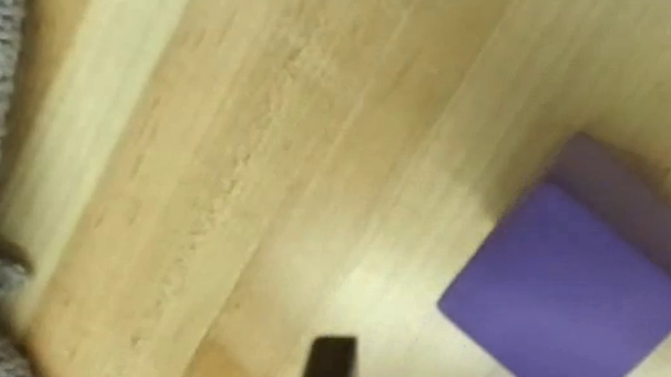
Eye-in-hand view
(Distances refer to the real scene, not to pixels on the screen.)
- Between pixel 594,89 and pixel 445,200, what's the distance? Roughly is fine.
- 5 centimetres.
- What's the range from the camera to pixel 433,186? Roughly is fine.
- 27 centimetres.
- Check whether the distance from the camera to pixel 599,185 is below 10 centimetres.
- No.
